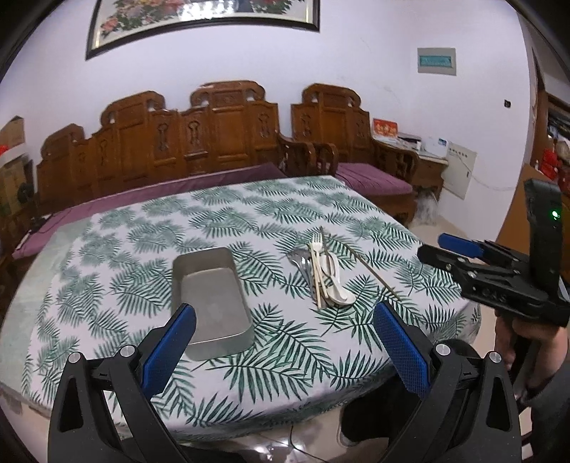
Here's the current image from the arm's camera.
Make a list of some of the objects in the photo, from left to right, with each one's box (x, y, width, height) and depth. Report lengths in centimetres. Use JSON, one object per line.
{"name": "carved wooden sofa", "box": [13, 81, 303, 178], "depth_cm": 117.8}
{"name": "gray metal tray", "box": [171, 248, 83, 113], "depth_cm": 42.5}
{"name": "carved wooden sofa", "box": [291, 84, 128, 141], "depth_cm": 150.0}
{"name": "white plastic fork", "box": [311, 233, 17, 64], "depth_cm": 53.4}
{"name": "white plastic spoon", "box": [320, 253, 36, 53], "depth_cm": 45.9}
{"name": "cardboard box", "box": [373, 118, 25, 20], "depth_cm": 163.0}
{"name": "wooden side table", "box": [410, 155, 38, 45], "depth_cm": 146.1}

